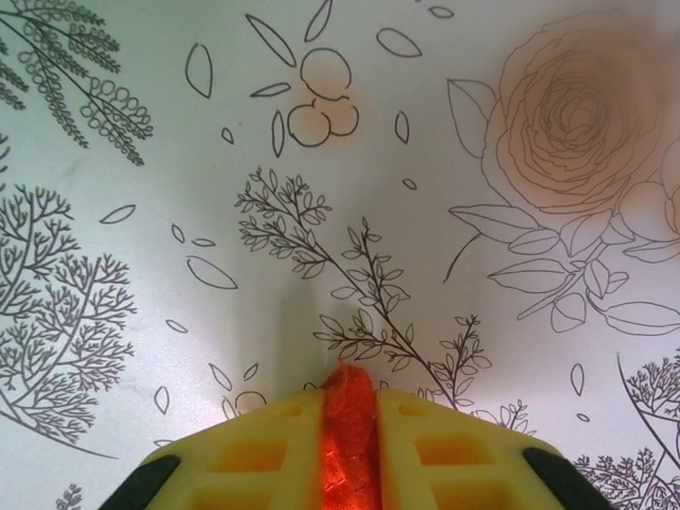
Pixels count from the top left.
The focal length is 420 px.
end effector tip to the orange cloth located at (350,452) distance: 1 cm
